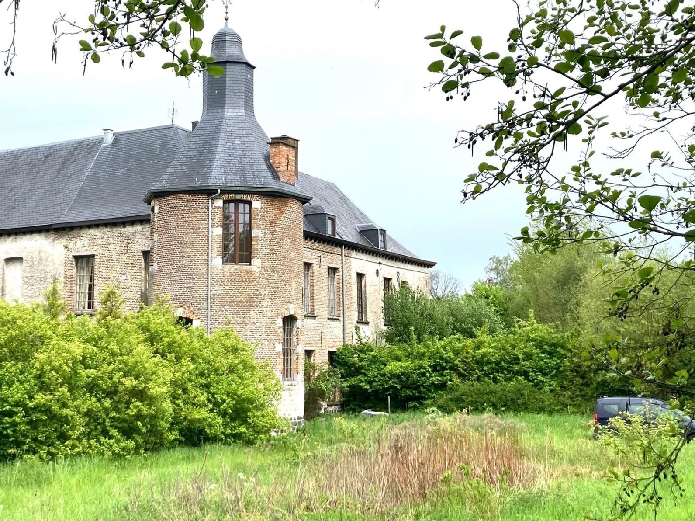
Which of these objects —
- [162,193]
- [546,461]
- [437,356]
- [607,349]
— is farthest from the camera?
[437,356]

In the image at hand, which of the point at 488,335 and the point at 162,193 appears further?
the point at 488,335

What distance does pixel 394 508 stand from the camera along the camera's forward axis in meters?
9.18

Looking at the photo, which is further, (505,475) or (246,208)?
(246,208)

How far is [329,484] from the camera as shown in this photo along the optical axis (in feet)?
32.6

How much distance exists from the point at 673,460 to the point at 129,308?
21.5 metres

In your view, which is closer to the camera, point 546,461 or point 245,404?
point 546,461

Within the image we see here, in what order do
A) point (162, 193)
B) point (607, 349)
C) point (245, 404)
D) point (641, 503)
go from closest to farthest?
point (607, 349) < point (641, 503) < point (245, 404) < point (162, 193)

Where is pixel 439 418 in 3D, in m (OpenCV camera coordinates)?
(1.80, 3.10, 14.11)

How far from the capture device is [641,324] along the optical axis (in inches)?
895

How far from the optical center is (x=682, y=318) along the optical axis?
3.26 meters

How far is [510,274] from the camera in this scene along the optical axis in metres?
53.4

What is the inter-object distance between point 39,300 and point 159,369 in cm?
1100

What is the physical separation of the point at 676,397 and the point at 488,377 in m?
22.2

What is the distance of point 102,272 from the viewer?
23.3 meters

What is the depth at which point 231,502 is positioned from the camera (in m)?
8.60

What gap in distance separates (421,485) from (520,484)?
1.48 metres

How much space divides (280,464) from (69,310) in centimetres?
1217

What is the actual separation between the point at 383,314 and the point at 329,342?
14.8 ft

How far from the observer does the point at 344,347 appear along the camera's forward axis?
26.7 meters

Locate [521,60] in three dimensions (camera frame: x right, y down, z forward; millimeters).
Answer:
(697, -798, 2879)

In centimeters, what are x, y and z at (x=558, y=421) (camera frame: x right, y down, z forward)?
(591, 449, 2015)

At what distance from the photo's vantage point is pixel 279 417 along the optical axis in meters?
18.1
